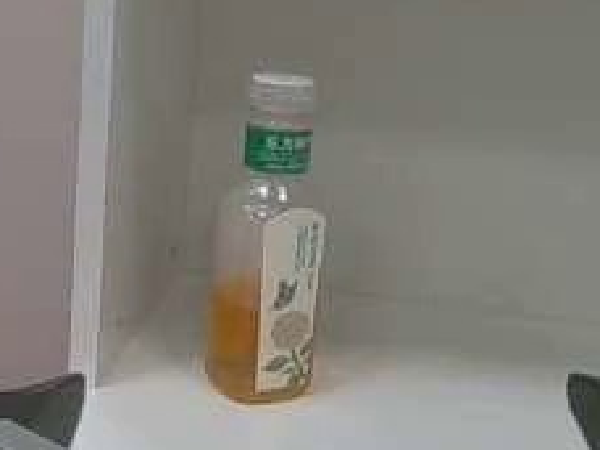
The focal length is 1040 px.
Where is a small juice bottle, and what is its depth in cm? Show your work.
Pixel: (267, 246)
Endpoints: (254, 402), (285, 75)
Size in pixels = sqrt((285 - 254)^2 + (402 - 75)^2) = 328 px
True size ≈ 20.4 cm
Depth = focal length * true size / size in pixels = 1040 * 20.4 / 328 = 64.7 cm
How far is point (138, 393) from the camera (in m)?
0.654
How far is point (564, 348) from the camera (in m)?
0.785
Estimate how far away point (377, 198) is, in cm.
84.7
